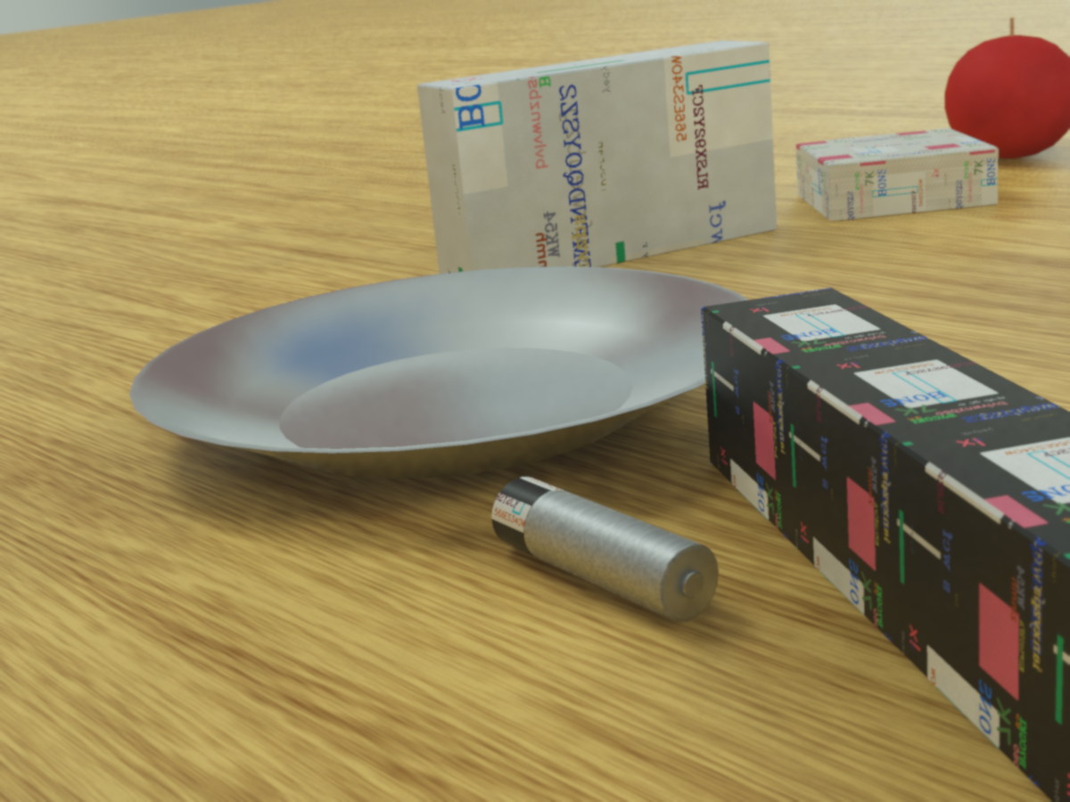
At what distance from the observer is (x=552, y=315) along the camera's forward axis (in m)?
0.553

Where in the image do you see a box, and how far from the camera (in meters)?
(601,158), 0.659 meters

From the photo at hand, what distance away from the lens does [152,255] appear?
807 millimetres

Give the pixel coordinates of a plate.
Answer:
[437, 369]

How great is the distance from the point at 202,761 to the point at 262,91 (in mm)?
1528

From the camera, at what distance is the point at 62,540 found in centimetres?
41.1

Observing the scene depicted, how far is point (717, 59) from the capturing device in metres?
0.675

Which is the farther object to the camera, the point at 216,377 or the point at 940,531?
the point at 216,377

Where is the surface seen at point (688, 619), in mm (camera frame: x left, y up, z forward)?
(-35, -50, 327)

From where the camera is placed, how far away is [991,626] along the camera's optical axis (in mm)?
261

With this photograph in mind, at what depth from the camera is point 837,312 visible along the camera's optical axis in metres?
0.385

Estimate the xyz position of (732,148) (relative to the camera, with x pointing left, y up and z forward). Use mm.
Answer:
(-94, 121, 690)

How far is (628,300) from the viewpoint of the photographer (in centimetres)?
54.2

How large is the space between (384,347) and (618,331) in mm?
89

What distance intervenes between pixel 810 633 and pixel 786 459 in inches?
2.06

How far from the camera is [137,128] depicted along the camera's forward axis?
4.781 feet

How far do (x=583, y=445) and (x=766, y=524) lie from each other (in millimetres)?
83

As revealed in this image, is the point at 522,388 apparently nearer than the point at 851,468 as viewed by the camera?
No

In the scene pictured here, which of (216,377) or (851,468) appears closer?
(851,468)
